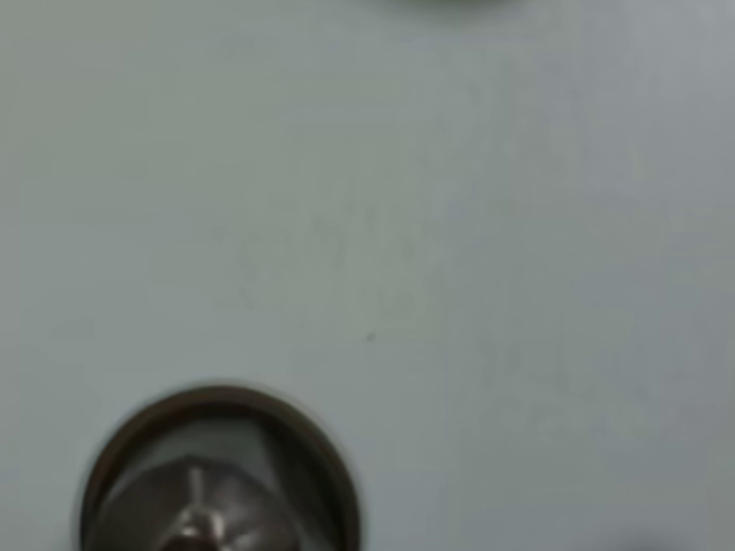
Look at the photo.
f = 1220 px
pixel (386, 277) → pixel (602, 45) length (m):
0.038
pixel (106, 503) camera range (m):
0.130
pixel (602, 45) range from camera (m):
0.152
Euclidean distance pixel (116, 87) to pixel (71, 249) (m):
0.021
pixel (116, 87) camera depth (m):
0.154
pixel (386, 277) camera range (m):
0.151
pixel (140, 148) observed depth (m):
0.153
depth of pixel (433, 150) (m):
0.152
